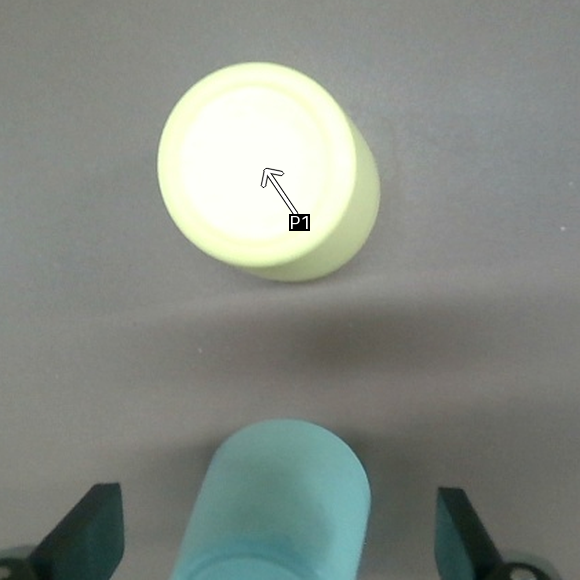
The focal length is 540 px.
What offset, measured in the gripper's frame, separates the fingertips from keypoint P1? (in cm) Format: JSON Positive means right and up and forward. {"right_cm": -0.4, "up_cm": 9.9, "forward_cm": -0.6}
